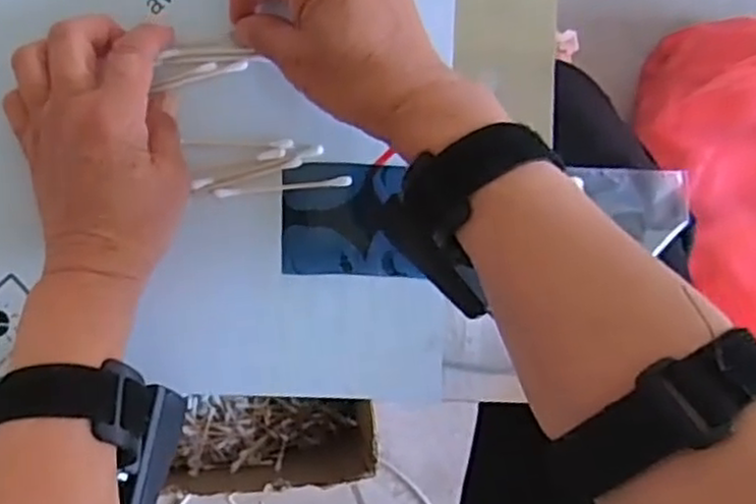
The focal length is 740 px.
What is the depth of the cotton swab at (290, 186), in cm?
39.5
